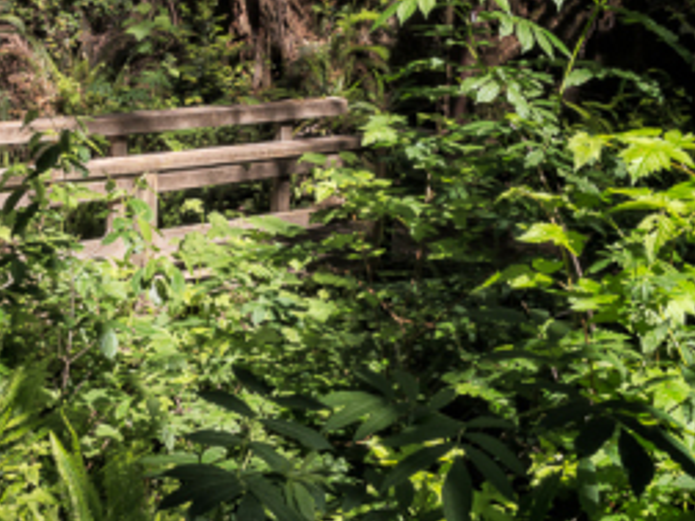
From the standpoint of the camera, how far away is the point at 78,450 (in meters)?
4.59

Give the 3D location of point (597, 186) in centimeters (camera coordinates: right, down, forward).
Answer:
(95, -28, 408)

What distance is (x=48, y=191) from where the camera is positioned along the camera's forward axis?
5.08 metres

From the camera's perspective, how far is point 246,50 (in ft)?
38.6

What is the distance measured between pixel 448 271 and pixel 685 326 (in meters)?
2.53

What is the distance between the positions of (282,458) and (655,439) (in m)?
0.66

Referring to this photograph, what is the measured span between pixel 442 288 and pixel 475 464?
291 cm

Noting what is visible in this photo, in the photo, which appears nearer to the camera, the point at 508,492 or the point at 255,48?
the point at 508,492

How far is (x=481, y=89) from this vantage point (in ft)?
12.2

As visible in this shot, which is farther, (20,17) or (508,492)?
(20,17)

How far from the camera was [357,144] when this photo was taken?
835 centimetres

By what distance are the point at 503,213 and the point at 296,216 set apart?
14.1 feet

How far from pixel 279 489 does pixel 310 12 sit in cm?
1018

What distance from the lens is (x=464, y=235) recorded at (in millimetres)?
4699

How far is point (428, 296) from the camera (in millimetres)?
4567

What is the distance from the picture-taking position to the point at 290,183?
28.8ft

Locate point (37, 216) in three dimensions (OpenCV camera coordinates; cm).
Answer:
(-173, -25, 547)

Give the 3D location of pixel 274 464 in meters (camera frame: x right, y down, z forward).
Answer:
(-0.14, 0.37, 1.83)

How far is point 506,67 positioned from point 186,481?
2.84 meters

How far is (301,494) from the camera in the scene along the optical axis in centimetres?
182
